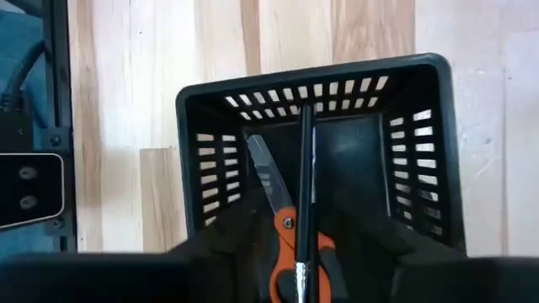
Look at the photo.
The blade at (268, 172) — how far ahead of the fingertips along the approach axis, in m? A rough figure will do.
Counting only the direction the gripper points, the blade at (268, 172) is ahead of the jaw tips by 0.05 metres.
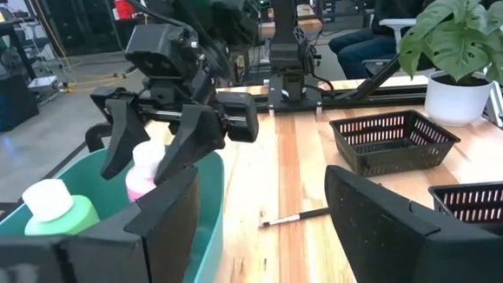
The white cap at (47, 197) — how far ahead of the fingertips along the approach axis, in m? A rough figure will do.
Counting only the direction the gripper points, the white cap at (47, 197) is ahead of the jaw tips by 0.08 metres.
